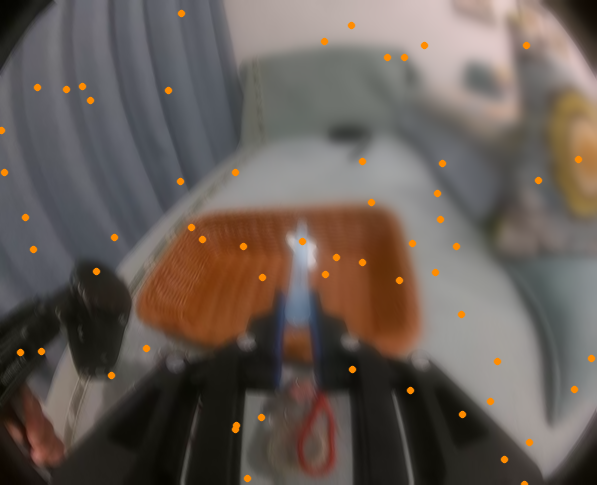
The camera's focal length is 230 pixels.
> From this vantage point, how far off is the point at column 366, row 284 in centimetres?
25.9 centimetres.
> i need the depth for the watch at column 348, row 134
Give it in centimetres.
84.6 centimetres.
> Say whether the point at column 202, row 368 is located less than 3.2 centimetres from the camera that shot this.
No.
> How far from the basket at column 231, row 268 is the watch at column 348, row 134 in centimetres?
77.2 centimetres.
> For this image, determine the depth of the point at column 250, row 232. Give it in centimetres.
32.8 centimetres.
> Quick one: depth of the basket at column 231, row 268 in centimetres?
31.7 centimetres.
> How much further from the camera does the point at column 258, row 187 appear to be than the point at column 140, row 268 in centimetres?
17.5 centimetres.
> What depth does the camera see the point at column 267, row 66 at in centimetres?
85.2 centimetres.
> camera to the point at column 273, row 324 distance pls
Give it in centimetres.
9.3 centimetres.
